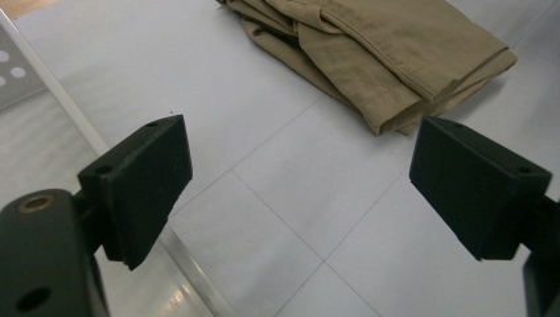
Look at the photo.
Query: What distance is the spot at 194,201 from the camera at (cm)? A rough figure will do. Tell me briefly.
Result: 20 cm or so.
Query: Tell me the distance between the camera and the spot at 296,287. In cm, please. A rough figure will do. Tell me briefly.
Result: I'd say 17 cm.
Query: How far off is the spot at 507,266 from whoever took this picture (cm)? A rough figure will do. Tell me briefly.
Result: The camera is 18 cm from the spot at 507,266.
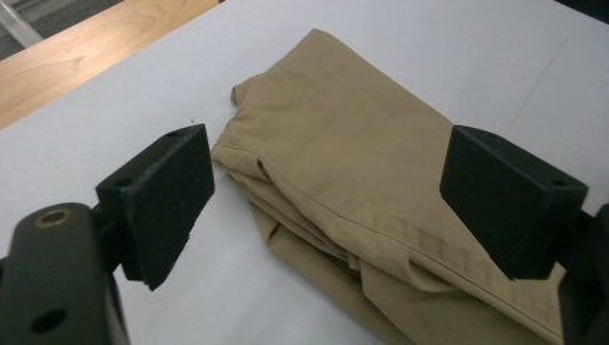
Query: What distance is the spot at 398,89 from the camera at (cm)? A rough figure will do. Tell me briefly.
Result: 23 cm or so.
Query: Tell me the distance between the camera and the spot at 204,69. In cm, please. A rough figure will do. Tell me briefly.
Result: I'd say 28 cm.
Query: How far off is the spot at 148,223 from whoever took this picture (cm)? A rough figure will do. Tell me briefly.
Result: The camera is 7 cm from the spot at 148,223.
